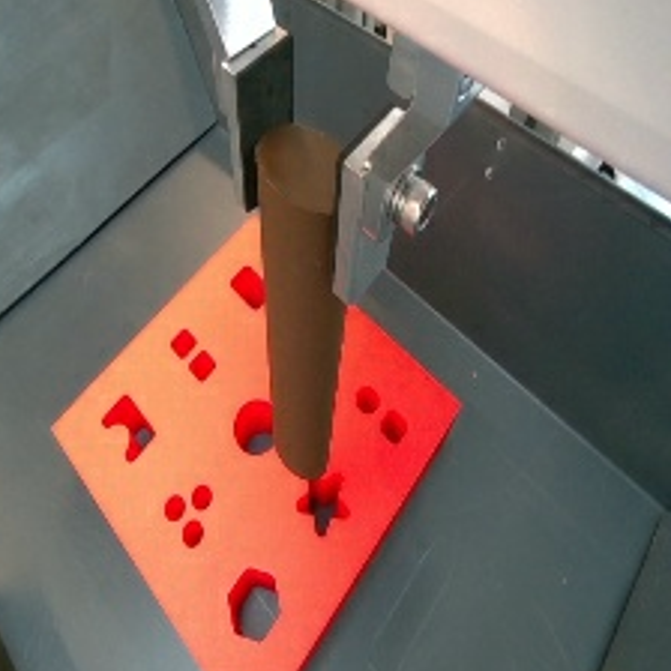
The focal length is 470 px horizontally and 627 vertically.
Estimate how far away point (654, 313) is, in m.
0.324
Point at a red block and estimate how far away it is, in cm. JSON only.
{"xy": [193, 483], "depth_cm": 34.3}
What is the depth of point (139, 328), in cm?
46.1
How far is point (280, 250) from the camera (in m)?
0.145
